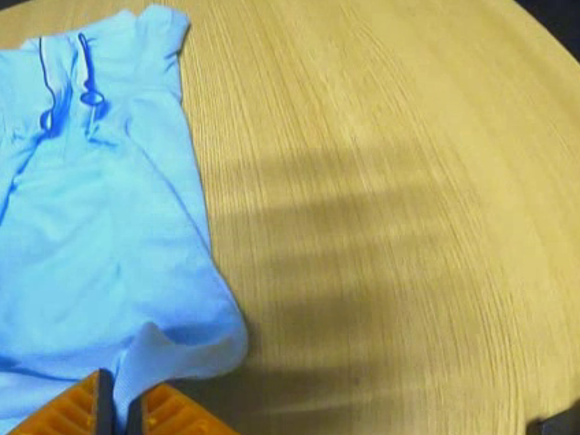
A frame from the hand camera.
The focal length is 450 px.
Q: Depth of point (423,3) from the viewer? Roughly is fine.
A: 16 inches
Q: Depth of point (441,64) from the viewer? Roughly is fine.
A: 14 inches
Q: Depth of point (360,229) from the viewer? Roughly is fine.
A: 11 inches
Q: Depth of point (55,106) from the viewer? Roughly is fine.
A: 12 inches
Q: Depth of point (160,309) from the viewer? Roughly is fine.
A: 10 inches
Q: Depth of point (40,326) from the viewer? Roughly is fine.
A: 9 inches
